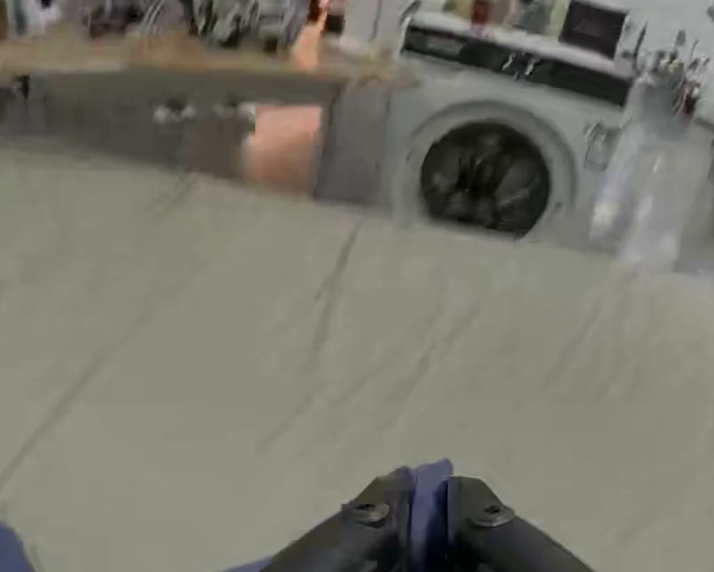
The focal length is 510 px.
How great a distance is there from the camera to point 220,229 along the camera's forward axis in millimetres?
696

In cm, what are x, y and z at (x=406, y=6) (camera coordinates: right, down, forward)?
(51.2, -331.5, 545.1)

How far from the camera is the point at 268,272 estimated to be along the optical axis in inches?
24.42

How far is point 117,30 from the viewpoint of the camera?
1145mm

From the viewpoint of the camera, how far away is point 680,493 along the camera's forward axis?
38.2cm

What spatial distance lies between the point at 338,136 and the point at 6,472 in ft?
3.730

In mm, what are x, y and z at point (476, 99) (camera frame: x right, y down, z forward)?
(280, -450, 1146)

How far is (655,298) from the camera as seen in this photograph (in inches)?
26.60

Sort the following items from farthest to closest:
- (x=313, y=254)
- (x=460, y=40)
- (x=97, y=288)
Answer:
(x=460, y=40) → (x=313, y=254) → (x=97, y=288)

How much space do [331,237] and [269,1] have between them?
64.7 cm

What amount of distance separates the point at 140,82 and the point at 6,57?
32.0 centimetres

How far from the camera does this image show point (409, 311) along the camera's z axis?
0.586m

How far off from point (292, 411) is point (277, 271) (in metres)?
0.226

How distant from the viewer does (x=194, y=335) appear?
19.92 inches

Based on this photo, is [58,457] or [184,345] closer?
[58,457]

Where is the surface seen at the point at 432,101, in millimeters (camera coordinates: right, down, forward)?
(177, -450, 1180)

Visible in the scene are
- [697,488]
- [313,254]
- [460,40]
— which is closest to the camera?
[697,488]

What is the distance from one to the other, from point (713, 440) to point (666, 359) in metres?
0.137

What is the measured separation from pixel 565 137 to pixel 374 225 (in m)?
0.667

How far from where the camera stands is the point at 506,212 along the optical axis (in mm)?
1348

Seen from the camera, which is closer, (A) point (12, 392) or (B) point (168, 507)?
(B) point (168, 507)

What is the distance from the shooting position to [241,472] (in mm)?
382

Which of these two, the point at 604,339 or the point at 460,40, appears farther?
the point at 460,40
